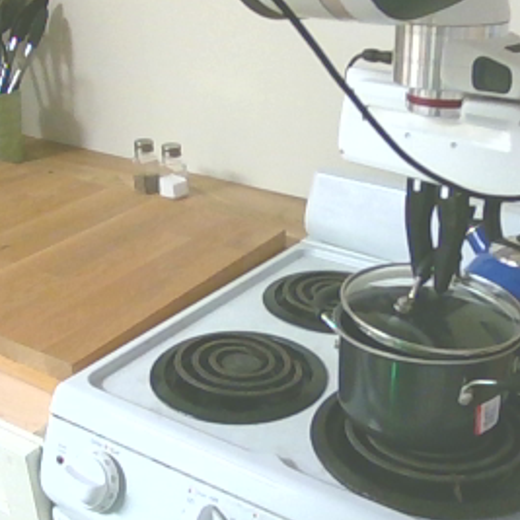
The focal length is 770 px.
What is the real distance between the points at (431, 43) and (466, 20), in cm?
2.8
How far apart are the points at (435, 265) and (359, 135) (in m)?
0.13
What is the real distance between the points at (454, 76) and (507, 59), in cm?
3.8
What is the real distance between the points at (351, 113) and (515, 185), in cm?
16.6
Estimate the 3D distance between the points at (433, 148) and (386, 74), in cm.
8.0
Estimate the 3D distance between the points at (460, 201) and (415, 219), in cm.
4.8
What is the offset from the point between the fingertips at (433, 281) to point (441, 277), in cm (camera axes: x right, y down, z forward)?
0.4, -0.3, -1.5
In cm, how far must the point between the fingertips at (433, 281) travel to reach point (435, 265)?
2.5
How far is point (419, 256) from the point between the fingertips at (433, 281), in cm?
2.8
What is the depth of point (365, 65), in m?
0.66
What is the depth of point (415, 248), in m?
0.67
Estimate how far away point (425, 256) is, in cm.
66.4
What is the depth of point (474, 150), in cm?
58.4
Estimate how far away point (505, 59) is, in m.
0.53
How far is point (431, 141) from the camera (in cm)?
61.1
